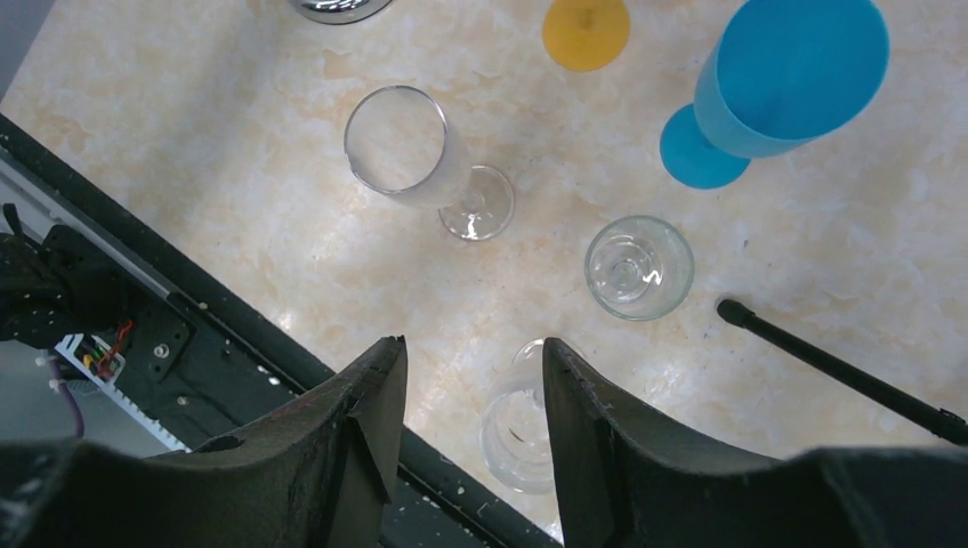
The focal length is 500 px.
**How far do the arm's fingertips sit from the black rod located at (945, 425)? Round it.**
~28 cm

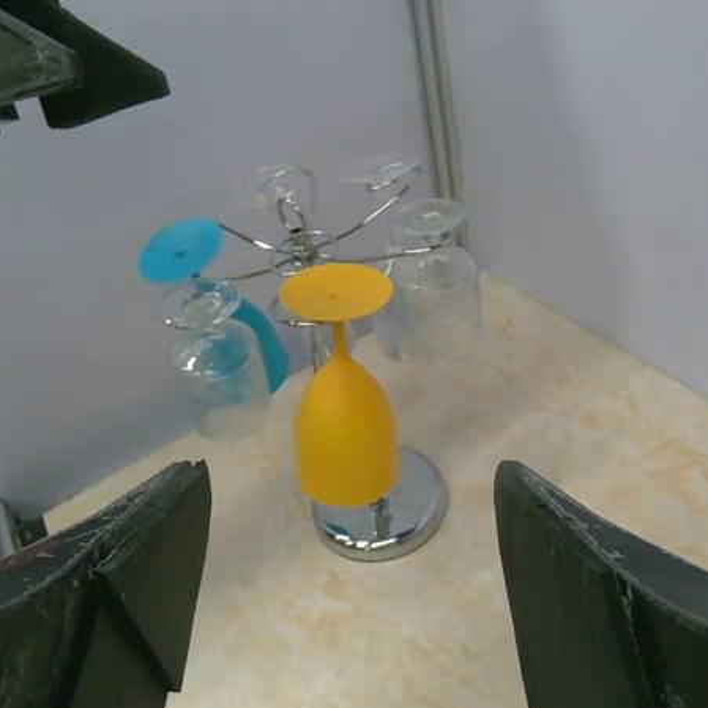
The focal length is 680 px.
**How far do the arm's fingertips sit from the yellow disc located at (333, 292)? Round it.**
~32 cm

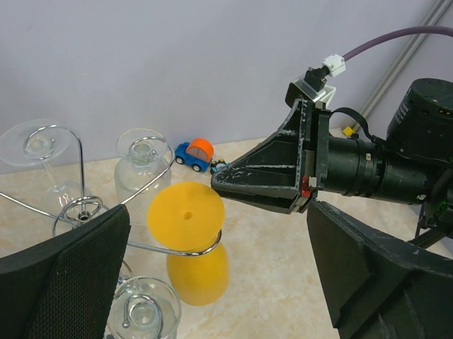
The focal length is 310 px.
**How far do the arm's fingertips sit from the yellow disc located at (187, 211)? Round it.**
~15 cm

